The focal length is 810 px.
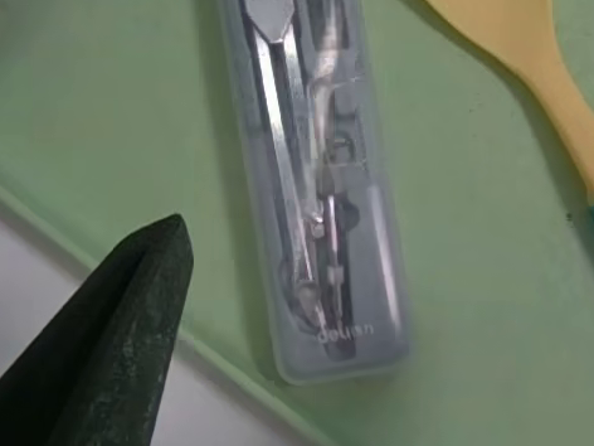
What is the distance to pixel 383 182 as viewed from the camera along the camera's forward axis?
20.8cm

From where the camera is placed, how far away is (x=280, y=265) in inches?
8.11

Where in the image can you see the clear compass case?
(306, 130)

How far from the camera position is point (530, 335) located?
21.1 cm

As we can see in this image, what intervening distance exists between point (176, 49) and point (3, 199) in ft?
0.189

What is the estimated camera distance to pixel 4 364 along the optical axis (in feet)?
0.723

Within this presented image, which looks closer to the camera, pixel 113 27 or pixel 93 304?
pixel 93 304

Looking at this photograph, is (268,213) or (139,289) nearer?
(139,289)

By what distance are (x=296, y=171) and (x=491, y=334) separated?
0.067 m

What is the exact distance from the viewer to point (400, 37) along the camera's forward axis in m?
0.222

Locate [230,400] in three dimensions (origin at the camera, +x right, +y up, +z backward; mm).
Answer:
(-16, -46, -216)

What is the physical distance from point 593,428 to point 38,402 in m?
0.164

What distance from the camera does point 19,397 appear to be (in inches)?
3.50

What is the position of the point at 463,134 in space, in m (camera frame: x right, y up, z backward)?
(0.046, 0.024, -0.218)

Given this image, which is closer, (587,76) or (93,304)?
(93,304)

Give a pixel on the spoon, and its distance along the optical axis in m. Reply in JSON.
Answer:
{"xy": [568, 119], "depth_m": 0.210}

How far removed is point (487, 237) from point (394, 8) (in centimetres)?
6.7

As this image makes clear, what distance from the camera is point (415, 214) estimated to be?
0.217 meters

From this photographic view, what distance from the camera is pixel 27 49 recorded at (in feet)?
0.743
